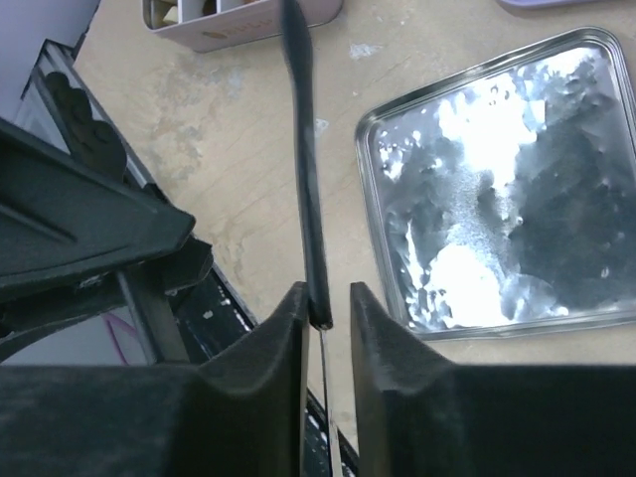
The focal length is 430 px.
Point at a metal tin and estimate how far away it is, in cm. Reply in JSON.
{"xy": [516, 229], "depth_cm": 30.2}
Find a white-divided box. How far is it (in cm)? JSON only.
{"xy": [221, 24], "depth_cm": 37.7}
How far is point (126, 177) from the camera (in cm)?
50.0
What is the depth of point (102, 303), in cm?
15.6
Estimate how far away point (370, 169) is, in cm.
35.3
